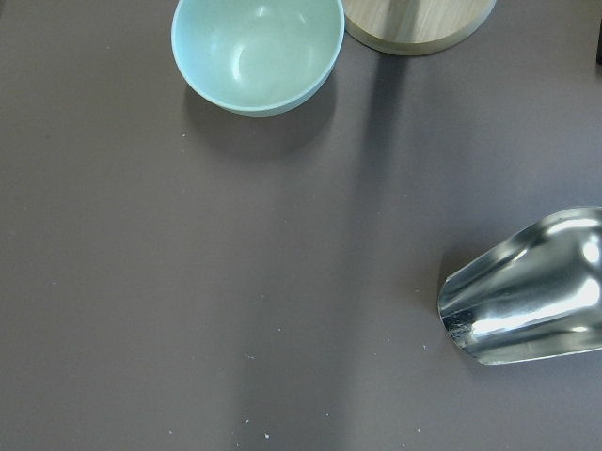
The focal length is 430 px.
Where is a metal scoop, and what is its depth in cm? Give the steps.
Pixel: (525, 303)
Edges: (516, 234), (534, 359)
Span in the image = √((534 − 516)² + (359 − 234)²) = 126 px
Physical span ≈ 9.5 cm
Distance = focal length × physical span ÷ span in the image = 430 × 9.5 ÷ 126 = 32.4 cm
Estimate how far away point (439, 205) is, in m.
0.357
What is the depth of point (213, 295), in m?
0.368
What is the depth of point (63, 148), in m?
0.402
